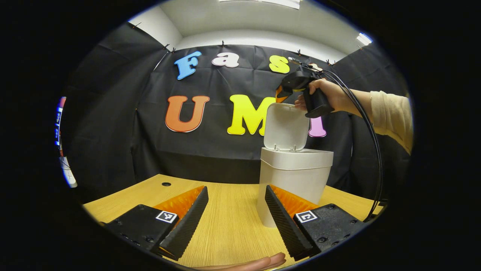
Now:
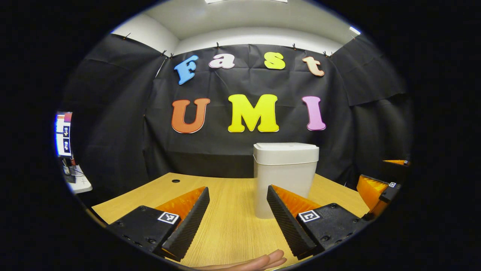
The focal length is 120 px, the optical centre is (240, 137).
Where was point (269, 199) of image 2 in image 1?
on the gripper
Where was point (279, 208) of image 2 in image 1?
on the gripper
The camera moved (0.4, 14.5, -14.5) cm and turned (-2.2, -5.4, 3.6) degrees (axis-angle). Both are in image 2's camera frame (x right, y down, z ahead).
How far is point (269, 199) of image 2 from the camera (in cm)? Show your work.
Match in image 1: it moves with the camera, so can't triangulate
Estimated depth ≈ 12.2 cm
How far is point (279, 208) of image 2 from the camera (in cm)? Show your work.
Match in image 1: it moves with the camera, so can't triangulate
Estimated depth ≈ 9.1 cm
